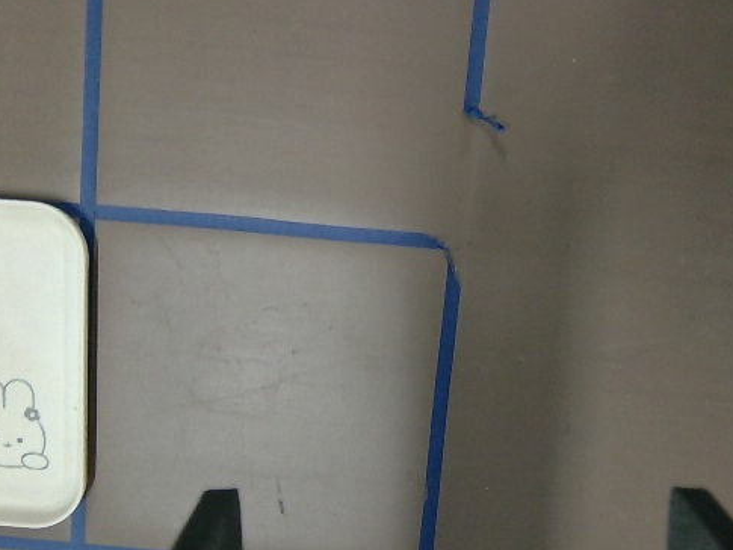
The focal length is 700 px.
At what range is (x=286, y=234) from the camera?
18.14 inches

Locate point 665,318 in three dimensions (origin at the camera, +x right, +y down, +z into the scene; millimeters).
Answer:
(201, 29, 463)

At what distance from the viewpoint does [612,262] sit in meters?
0.459

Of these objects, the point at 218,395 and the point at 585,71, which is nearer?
the point at 585,71

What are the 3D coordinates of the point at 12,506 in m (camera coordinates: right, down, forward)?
(-0.235, 0.155, 0.487)

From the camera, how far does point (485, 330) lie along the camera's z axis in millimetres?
466

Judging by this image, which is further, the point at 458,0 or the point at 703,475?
the point at 703,475

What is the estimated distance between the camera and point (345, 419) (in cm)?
47.6

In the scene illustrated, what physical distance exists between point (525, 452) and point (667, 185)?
0.667 ft

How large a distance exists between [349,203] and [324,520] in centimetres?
21.6

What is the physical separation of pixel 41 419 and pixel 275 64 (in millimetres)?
279

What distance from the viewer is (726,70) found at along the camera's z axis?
44.3cm

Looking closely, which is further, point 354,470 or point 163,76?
point 354,470

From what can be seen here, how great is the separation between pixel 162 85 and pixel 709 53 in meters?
0.355

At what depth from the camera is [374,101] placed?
45.0 centimetres

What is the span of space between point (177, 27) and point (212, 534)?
0.388 meters

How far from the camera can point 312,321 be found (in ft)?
1.535

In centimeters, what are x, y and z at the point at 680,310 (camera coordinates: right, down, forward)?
(21.2, 2.4, 46.2)

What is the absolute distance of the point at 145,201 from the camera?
461 millimetres

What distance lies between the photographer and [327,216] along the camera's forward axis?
460mm

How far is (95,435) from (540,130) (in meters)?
0.356
